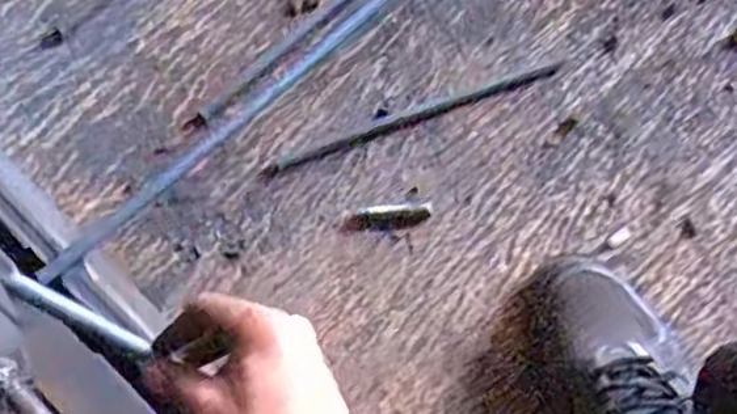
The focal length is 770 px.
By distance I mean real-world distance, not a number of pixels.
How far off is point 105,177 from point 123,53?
0.404 ft

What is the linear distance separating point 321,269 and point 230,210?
0.10m

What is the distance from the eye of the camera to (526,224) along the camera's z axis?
66.4cm

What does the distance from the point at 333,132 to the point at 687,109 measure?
31.9 cm

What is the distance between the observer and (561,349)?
1.900 ft

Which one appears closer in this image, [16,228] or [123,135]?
[16,228]

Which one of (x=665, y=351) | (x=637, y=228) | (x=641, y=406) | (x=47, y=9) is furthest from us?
(x=47, y=9)

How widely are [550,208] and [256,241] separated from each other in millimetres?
254

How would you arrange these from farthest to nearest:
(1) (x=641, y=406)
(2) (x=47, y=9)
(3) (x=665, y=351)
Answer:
(2) (x=47, y=9)
(3) (x=665, y=351)
(1) (x=641, y=406)

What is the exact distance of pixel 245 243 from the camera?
65.8cm

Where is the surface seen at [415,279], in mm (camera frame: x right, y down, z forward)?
(39, 61, 652)

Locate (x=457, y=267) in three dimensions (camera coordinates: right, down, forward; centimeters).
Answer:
(7.5, 5.2, 65.6)

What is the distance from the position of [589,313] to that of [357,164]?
0.23m

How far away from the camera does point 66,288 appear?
0.58 metres

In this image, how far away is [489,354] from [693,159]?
25.2 centimetres

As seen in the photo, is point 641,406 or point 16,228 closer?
point 641,406

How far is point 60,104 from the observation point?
0.70 meters

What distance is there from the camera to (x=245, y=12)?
72.5 cm

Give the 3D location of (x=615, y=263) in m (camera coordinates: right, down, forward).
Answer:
(0.208, 0.048, 0.651)

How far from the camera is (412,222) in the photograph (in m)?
0.66

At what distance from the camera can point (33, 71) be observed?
0.71 m

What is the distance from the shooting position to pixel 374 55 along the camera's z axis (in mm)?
713

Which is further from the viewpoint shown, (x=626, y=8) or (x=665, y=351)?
(x=626, y=8)
